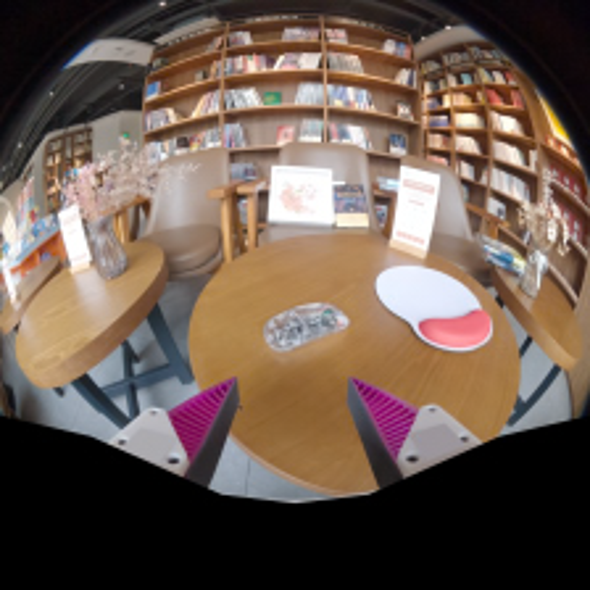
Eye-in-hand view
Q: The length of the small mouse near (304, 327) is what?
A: 10.9 centimetres, roughly.
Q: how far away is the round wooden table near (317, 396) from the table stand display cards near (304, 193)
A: 96.3 centimetres or so.
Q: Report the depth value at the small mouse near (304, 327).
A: It's about 29.3 centimetres away.
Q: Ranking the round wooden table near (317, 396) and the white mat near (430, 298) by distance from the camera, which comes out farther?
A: The white mat is the farther one.
